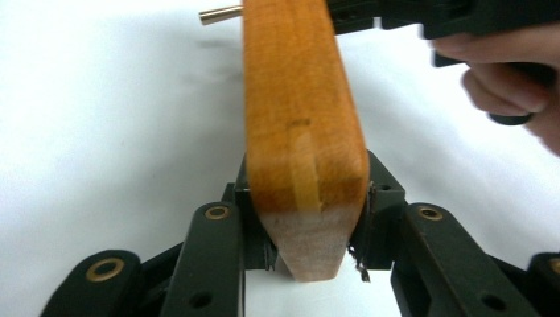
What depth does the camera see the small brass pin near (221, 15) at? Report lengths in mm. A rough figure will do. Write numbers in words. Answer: two hundred one millimetres
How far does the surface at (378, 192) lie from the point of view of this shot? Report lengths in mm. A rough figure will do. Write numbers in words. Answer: seventy-six millimetres
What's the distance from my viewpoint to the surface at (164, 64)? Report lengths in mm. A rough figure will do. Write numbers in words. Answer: one hundred ninety-three millimetres
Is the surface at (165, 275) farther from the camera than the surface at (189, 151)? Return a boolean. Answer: false
